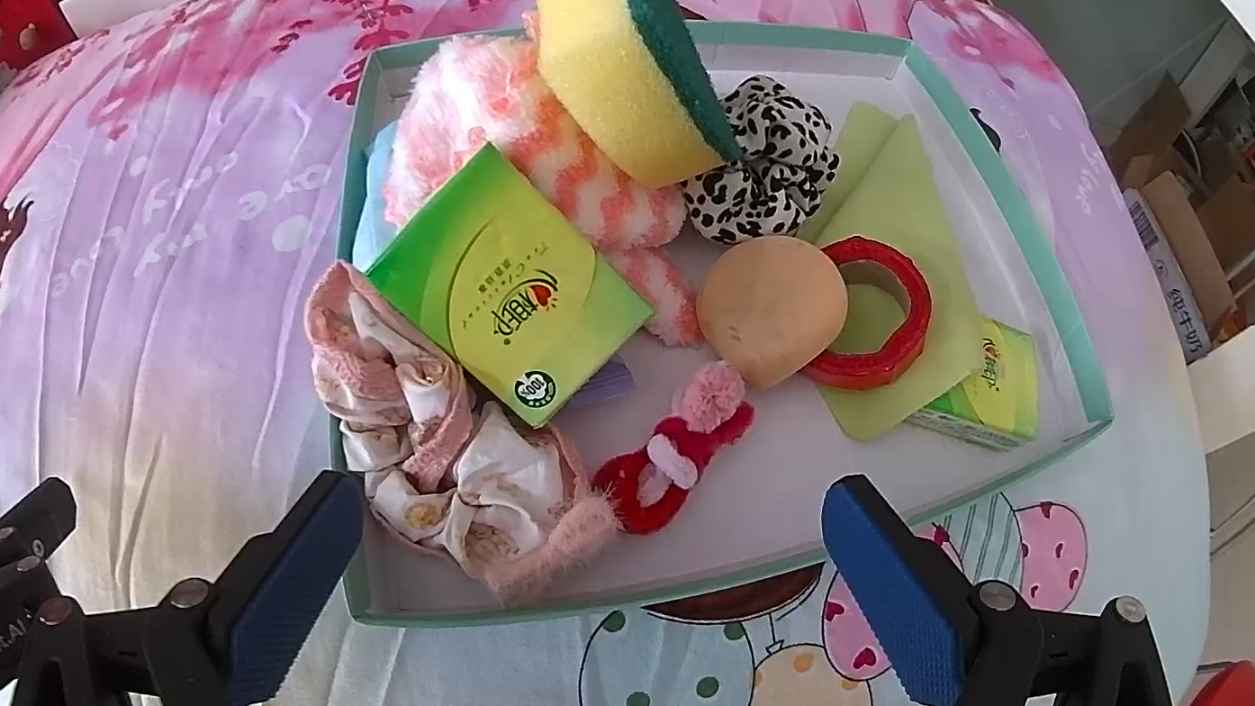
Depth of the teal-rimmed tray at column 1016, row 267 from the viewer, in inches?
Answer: Roughly 8.2 in
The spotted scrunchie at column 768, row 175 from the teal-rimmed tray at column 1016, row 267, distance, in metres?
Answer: Roughly 0.150 m
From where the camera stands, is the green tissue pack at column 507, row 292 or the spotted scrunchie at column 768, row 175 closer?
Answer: The green tissue pack
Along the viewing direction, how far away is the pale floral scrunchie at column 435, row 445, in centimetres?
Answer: Roughly 14.1 cm
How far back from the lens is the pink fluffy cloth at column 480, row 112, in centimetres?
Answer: Roughly 14.5 cm
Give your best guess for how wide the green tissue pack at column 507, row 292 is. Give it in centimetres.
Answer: Roughly 6.2 cm
